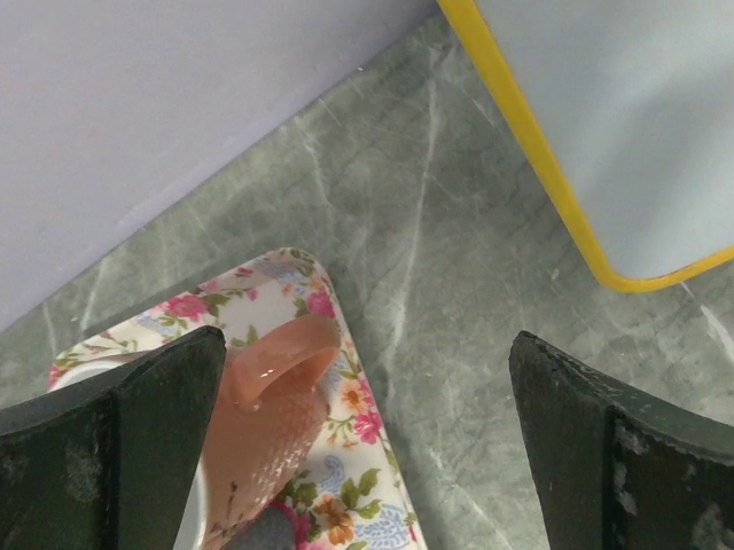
Figure out whether the surface at (142, 54) or the surface at (587, 228) is nearer the camera. The surface at (587, 228)
I need to know which is nearer the camera, the surface at (474, 456) or the surface at (187, 188). The surface at (474, 456)
Please report the distance between the lens and the surface at (227, 41). 20.7 cm
Estimate the distance between the camera and the surface at (322, 270). 23.5 cm
distance the surface at (142, 54) and the surface at (322, 270) 11.5 cm
